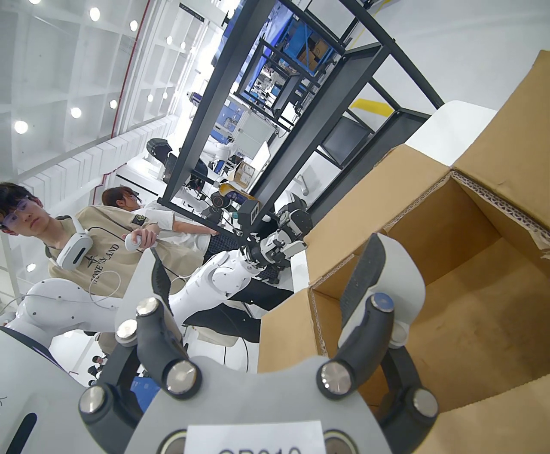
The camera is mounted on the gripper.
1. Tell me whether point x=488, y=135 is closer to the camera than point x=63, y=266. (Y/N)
Y.
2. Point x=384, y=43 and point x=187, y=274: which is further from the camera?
Point x=187, y=274.
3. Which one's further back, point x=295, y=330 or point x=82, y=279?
Point x=82, y=279.
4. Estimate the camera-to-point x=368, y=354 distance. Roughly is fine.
6 cm.
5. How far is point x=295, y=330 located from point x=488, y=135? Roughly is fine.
31 cm.
